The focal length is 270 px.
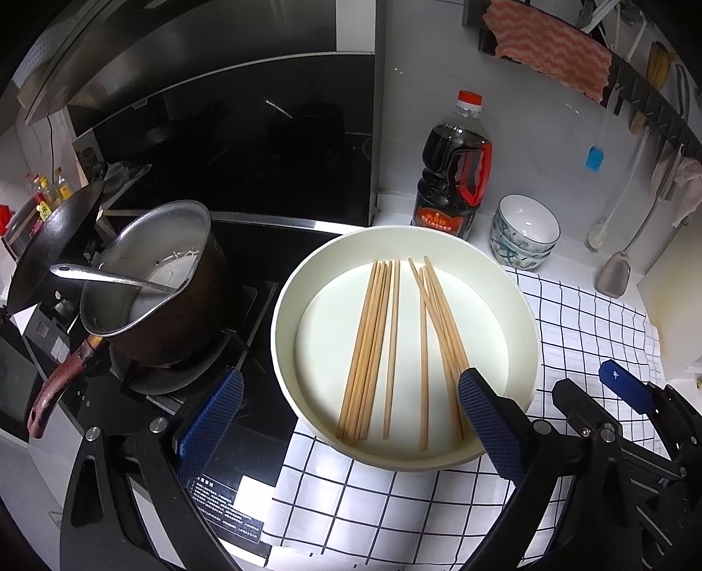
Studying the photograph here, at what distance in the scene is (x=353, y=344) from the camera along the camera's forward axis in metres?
0.30

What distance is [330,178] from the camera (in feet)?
1.26

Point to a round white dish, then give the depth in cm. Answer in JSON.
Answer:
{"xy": [303, 281], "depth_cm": 30.8}

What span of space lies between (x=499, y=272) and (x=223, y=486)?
412mm

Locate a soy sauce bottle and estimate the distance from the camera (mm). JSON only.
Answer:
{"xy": [452, 176], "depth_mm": 316}

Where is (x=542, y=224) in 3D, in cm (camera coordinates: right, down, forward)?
(31.6, -11.5, 35.5)

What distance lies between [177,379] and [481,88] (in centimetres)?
56.0

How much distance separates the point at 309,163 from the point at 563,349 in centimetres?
48.4

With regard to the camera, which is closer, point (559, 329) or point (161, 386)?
point (161, 386)

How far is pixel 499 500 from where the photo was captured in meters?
0.20

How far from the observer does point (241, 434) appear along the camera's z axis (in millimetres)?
253

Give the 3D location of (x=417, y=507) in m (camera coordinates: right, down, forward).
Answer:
(0.069, 0.220, 0.207)

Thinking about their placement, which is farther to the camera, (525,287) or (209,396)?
(525,287)

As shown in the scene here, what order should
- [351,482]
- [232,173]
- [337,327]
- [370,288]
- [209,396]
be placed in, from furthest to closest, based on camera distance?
[232,173] → [370,288] → [337,327] → [351,482] → [209,396]

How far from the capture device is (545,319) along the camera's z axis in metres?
0.34

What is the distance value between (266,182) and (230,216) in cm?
12.7

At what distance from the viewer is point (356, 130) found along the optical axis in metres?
0.32

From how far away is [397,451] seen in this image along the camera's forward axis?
229 millimetres

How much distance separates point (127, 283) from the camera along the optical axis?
0.782ft

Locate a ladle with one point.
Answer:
(109, 276)
